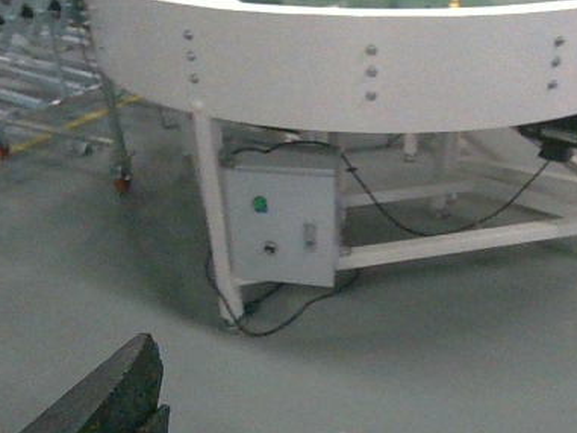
[request] Camera-to-point (x=308, y=265) range? Use feet.
[reply] 5.0
[request] What's the as-the-crow-flies distance from point (x=88, y=411) to point (x=308, y=265)? Use feet.
[reply] 4.7
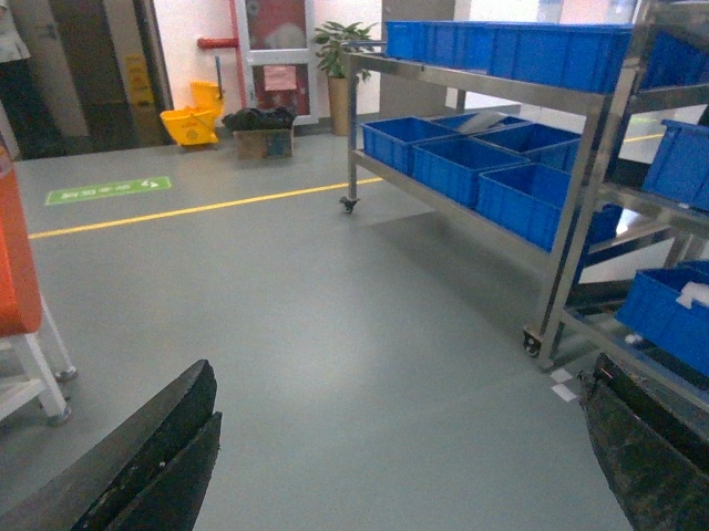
[request] Camera-to-point (x=214, y=387) range? Use feet.
[reply] 0.3
[request] What's the as-the-crow-flies distance from point (x=495, y=29) to point (x=506, y=85)? Use feet.
[reply] 0.7
